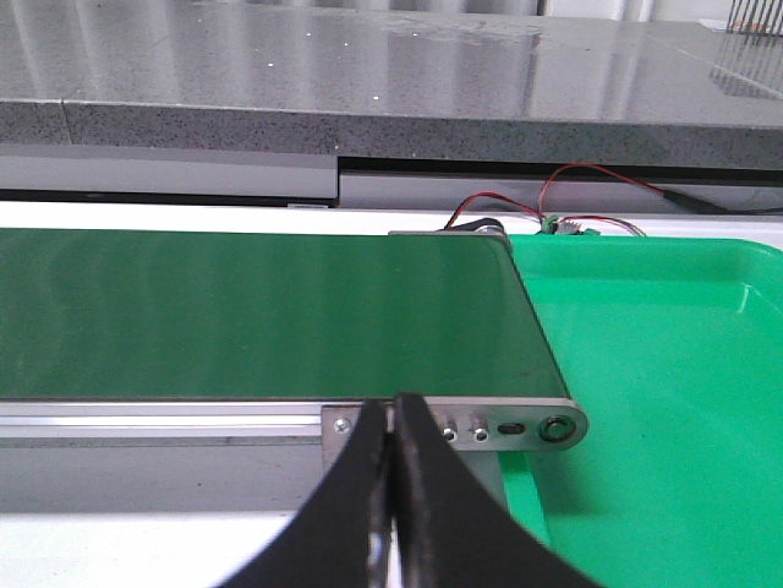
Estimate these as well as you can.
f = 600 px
The forward offset of the green tray at pixel (664, 327) from the gripper's fingertips along the approach axis is 29 cm.
For alignment with the green tray at pixel (664, 327), the direction of travel is right.
